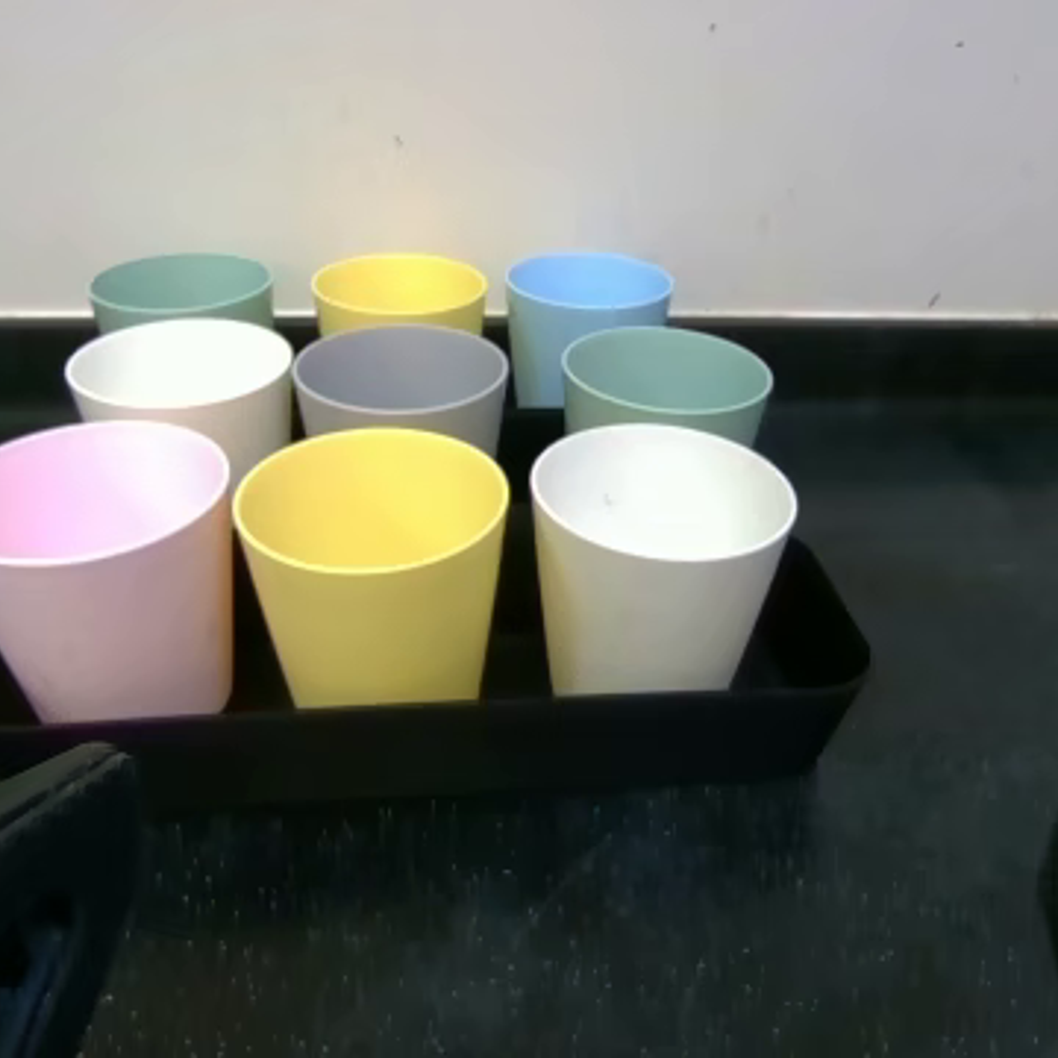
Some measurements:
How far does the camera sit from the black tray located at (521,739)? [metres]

0.267m

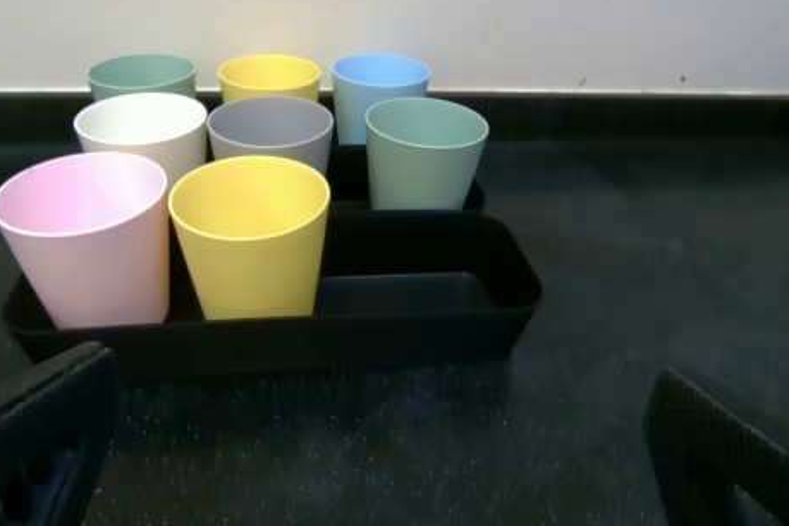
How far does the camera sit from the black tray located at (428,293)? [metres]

0.335m

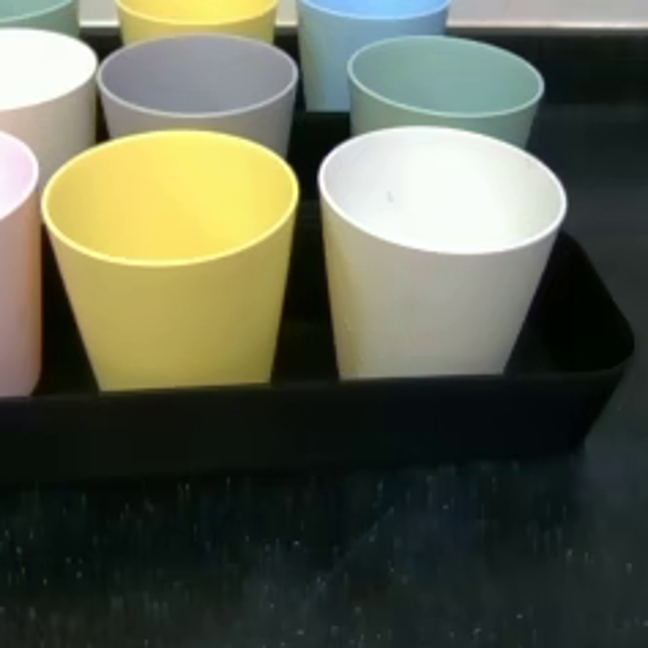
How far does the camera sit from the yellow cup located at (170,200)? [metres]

0.297m

